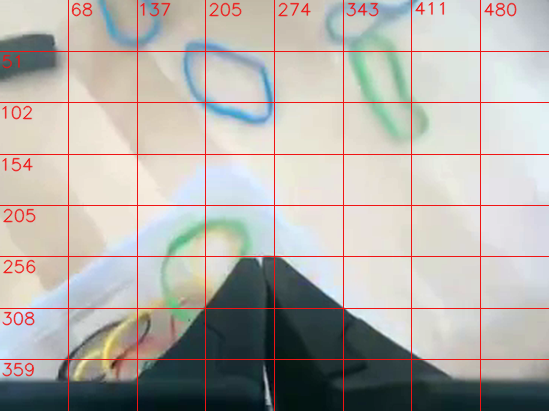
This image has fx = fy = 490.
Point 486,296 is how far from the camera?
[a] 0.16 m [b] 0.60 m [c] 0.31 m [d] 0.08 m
c
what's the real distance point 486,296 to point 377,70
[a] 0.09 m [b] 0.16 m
b
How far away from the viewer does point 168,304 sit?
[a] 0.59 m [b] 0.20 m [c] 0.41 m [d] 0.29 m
d
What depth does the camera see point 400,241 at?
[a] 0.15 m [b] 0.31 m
b
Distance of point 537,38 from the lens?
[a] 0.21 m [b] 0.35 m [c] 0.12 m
b
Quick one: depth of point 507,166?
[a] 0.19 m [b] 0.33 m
b
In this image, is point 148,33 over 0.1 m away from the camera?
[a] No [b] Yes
b
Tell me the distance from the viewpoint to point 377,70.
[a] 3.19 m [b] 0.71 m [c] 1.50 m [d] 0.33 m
d
